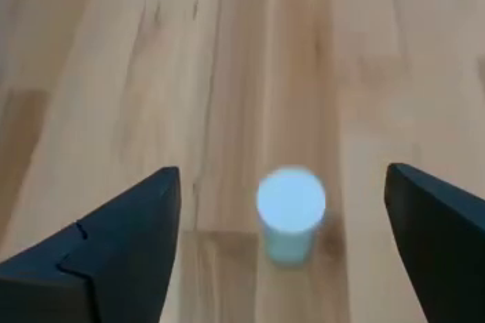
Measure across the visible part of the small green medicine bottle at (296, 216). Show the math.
Physical size ≈ 2.4 cm
Edge pixels: (259, 216), (324, 216)
Size in the image = 324 - 259 = 65 px
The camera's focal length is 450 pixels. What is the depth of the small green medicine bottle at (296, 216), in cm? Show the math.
Depth = focal length × physical size / size in the image = 450 × 2.4 / 65 = 16.6 cm
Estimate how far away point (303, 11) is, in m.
0.31
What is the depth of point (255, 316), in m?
0.20
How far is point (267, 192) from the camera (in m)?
0.17
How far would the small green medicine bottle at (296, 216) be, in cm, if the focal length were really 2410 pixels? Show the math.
Depth = focal length × physical size / size in the image = 2410 × 2.4 / 65 = 89.0 cm
